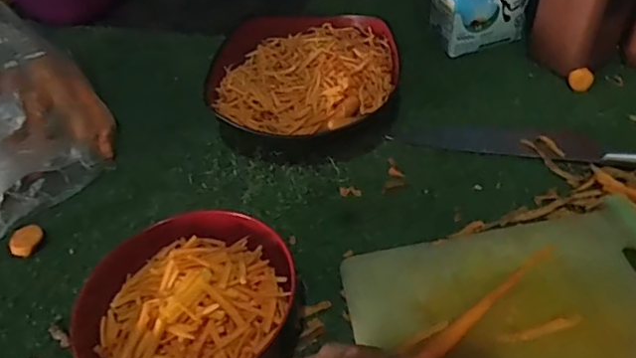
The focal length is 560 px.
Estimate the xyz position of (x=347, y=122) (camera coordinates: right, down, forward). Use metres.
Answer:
(0.026, -0.049, 0.481)

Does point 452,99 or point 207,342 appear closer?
point 207,342

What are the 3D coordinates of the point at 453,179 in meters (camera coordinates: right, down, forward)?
(0.124, 0.000, 0.500)

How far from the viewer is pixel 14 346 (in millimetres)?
419

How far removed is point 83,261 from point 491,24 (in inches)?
18.49

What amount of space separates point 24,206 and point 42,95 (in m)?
0.14

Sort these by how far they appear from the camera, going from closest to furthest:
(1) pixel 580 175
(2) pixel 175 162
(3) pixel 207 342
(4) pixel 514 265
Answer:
(3) pixel 207 342
(4) pixel 514 265
(1) pixel 580 175
(2) pixel 175 162

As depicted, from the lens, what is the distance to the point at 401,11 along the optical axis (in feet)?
2.29

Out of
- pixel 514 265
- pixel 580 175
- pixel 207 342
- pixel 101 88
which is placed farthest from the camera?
pixel 101 88

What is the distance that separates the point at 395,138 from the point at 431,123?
0.142ft

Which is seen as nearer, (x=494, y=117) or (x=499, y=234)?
(x=499, y=234)

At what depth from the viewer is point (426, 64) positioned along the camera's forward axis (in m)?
0.61

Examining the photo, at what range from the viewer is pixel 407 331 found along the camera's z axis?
1.302 ft

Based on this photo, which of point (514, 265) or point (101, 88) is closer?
point (514, 265)

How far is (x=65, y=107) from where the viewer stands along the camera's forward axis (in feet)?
1.90

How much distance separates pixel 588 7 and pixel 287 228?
354 millimetres

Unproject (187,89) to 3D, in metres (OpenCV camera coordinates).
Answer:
(-0.141, -0.098, 0.609)

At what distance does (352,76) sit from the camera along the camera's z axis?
0.52 meters

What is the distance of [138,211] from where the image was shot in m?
0.51

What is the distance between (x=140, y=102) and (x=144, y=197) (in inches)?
5.23

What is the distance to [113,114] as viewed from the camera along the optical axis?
592mm

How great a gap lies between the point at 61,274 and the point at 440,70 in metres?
0.42

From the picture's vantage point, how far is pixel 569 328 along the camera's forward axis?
386 mm
